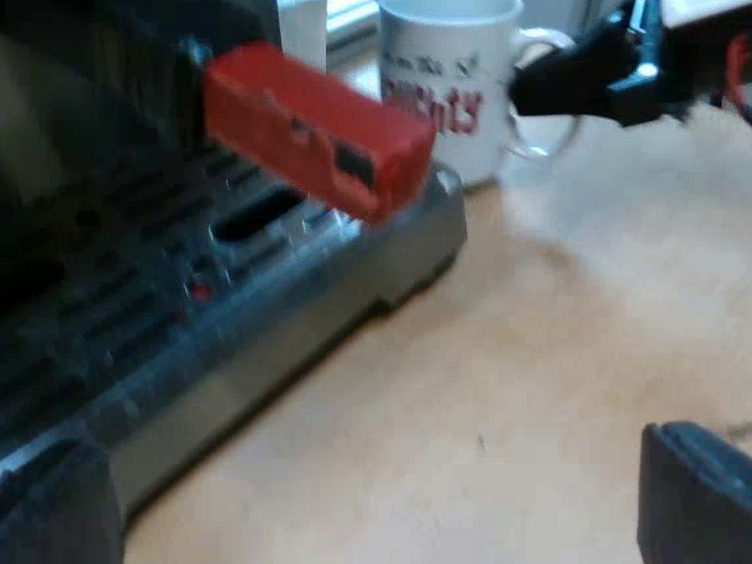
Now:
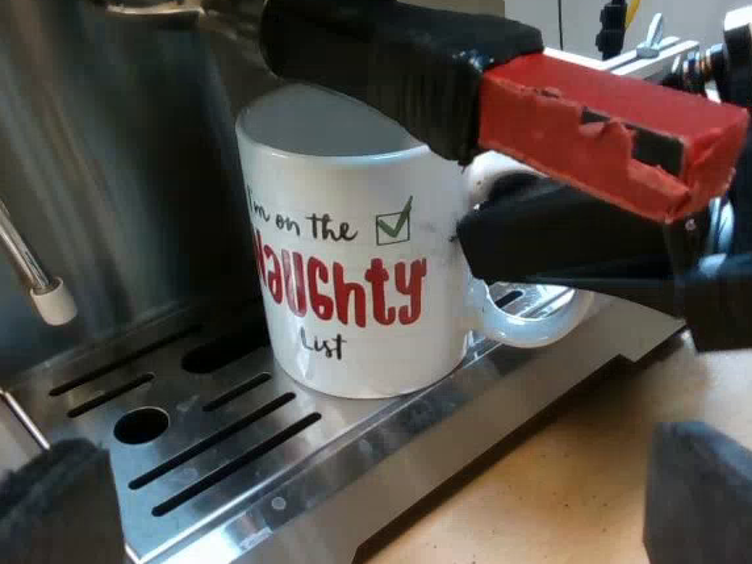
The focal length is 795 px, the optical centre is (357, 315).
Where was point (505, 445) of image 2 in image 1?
[276, 385]
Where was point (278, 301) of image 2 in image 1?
moved
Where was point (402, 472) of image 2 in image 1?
[169, 425]
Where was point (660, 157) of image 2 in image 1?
[357, 167]
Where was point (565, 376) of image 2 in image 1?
[330, 320]
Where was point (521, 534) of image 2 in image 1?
[287, 470]
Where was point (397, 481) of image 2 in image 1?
[164, 434]
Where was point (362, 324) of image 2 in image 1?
moved
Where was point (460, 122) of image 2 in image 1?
[185, 113]
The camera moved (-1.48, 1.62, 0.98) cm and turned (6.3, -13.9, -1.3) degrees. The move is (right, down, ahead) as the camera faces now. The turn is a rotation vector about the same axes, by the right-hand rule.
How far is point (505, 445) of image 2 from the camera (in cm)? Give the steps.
Match in image 1: (276, 385)
Lens distortion: small
Corrected for the turn = (276, 385) rotated by (-6.3, 13.9, 1.3) degrees = (468, 476)
Parallax in x = 468 - 505 = -37 px
Pixels from centre = 468 - 357 = 111 px
Depth = (focal length * move right - pixels from centre * move ahead) / parallax = (795 * (-1.48) - 111 * 0.98) / (-37) = (-1176.6 - 108.78) / (-37) = -1285.38 / (-37) = 34.7 cm
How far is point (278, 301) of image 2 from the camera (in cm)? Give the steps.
Match in image 1: it moved, so can't triangulate
Estimated depth ≈ 28.2 cm
